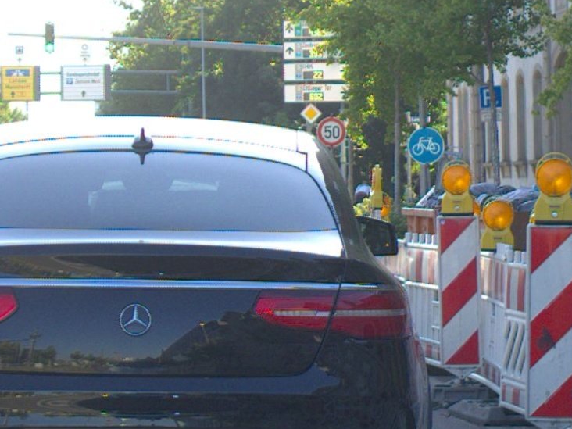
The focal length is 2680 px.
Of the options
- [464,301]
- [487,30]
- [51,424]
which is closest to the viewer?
[51,424]

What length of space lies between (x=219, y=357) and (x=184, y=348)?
5.2 inches

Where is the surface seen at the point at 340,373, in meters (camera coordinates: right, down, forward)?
(0.17, 0.49, 8.35)

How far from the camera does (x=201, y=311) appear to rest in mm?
8281

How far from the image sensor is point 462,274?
59.2ft

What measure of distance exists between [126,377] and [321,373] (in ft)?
2.01

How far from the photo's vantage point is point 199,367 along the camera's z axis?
8.30 meters

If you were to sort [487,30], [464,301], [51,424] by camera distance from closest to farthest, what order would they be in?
[51,424], [464,301], [487,30]

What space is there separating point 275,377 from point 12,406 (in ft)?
2.70

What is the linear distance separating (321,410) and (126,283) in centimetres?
72

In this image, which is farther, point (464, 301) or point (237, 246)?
point (464, 301)

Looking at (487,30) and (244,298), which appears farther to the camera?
(487,30)

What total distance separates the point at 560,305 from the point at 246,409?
20.1 feet

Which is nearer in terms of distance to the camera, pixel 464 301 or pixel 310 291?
pixel 310 291

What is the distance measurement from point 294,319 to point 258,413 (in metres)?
0.31

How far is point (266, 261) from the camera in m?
8.39

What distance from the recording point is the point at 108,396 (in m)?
8.29

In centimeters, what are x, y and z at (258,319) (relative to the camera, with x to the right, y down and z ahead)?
(-9, 33, 831)

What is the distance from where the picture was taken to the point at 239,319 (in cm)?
827

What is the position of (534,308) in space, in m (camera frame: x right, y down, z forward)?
(1.54, 0.58, 16.58)

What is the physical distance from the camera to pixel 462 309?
18047mm

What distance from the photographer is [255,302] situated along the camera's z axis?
8331 mm

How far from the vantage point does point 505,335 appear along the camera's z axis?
60.3 feet
